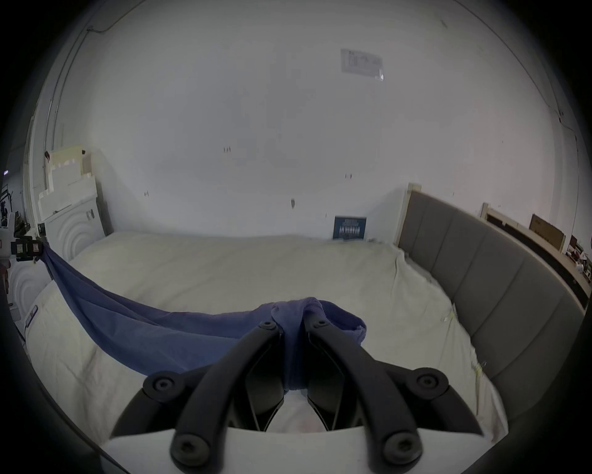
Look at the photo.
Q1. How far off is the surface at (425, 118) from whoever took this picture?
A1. 0.639 m

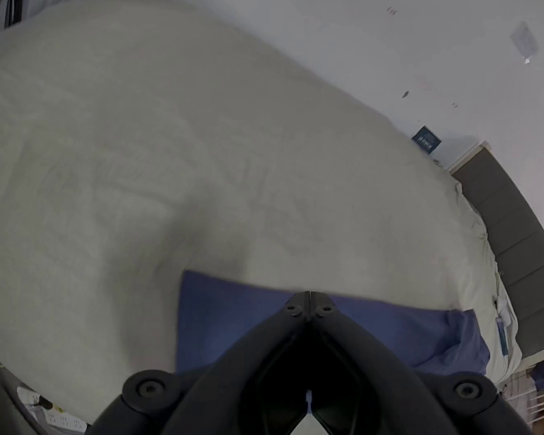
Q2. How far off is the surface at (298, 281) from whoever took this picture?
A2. 0.293 m

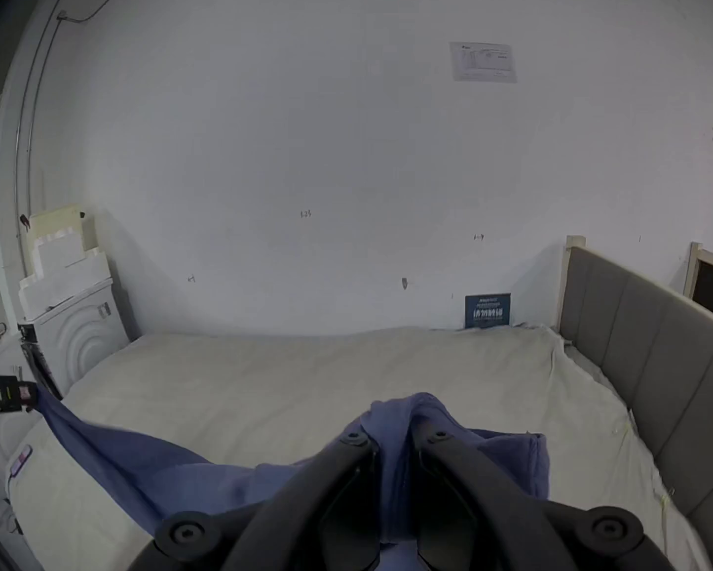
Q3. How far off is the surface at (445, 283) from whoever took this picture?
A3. 0.981 m

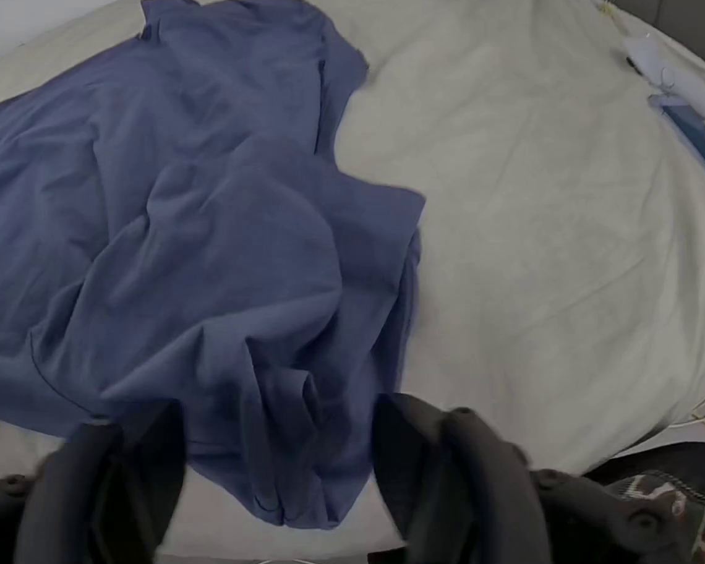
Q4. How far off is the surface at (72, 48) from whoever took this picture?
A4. 0.382 m

